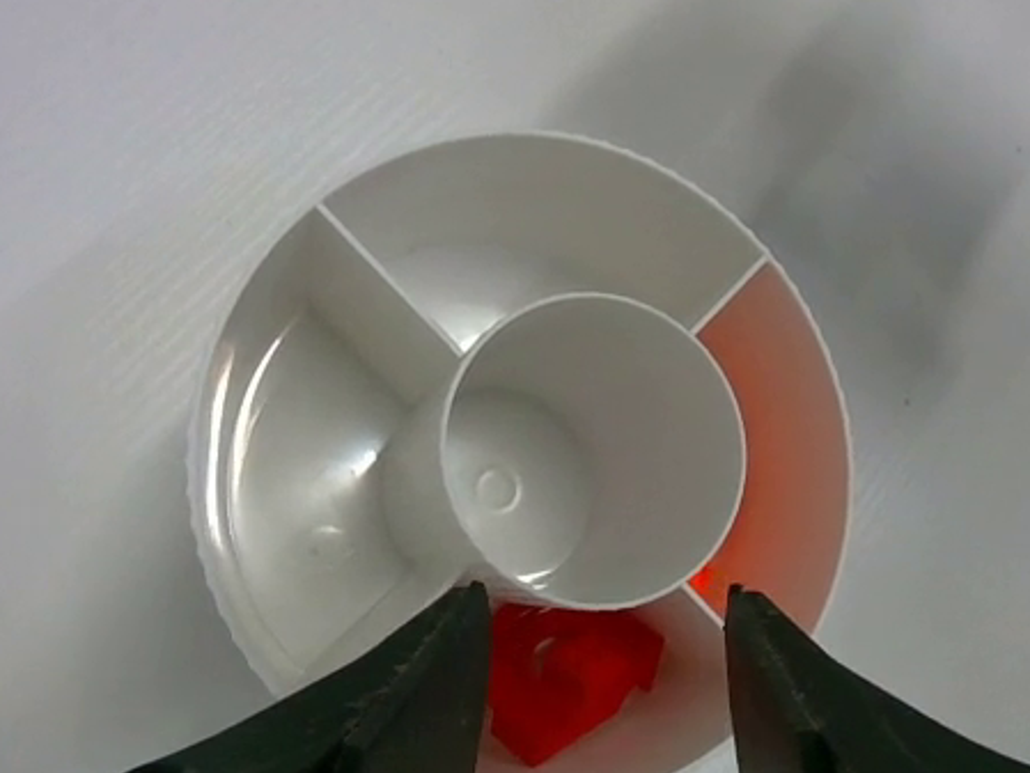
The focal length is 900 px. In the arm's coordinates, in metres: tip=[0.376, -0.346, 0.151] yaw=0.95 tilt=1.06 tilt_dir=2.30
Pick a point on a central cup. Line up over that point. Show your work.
Central cup: pixel (572, 469)
Where the gripper would land: (464, 623)
Gap right in the picture ≈ 0.025 m
Gap up in the picture ≈ 0.044 m
Picture right, in the arm's axes = (cos(yaw), sin(yaw)) = (cos(0.95), sin(0.95)) = (0.582, 0.813)
Picture up, in the arm's axes = (-sin(yaw), cos(yaw)) = (-0.813, 0.582)
Move = gap right · picture right + gap up · picture up = 0.025 · (0.582, 0.813) + 0.044 · (-0.813, 0.582) = (-0.021, 0.046) m
New position = tip + move = (0.376, -0.346) + (-0.021, 0.046) = (0.355, -0.300) m
Distance to move = √((-0.021)² + 0.046²) = 0.051 m
Already lined up (within 0.02 m)? 0.051 ≥ 0.02, so no
